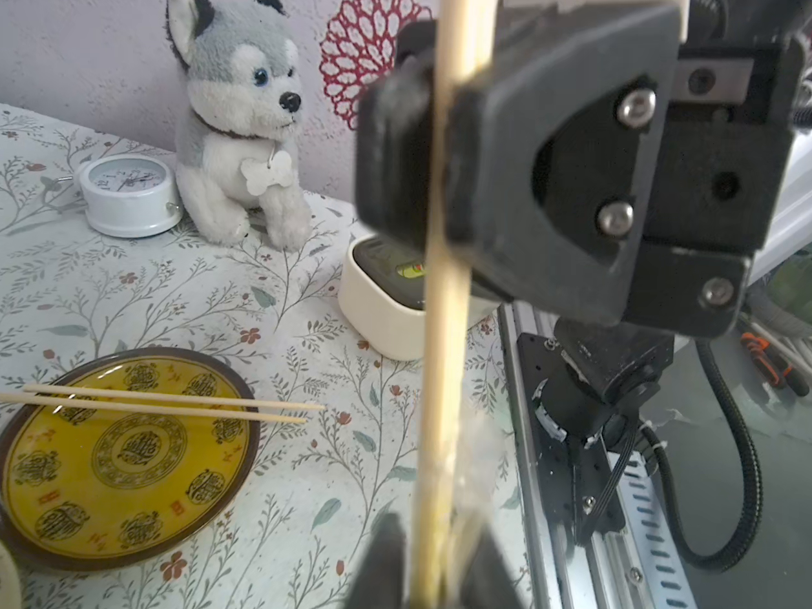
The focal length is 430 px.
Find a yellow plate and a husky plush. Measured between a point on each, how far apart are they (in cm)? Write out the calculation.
Yellow plate: at (104, 485), depth ~ 28.5 cm
Husky plush: at (234, 46), depth ~ 38.0 cm
Gap across the image ~ 32.1 cm
Depth gap = 38.0 - 28.5 = 9.5 cm
Distance = sqrt(gap across the image**2 + depth gap**2) = sqrt(32.1**2 + 9.5**2) = 33.5 cm
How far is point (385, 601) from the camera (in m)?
0.065
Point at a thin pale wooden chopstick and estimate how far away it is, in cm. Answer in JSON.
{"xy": [31, 389], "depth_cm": 30.6}
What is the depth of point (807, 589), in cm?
38.6
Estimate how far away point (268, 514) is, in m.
0.299
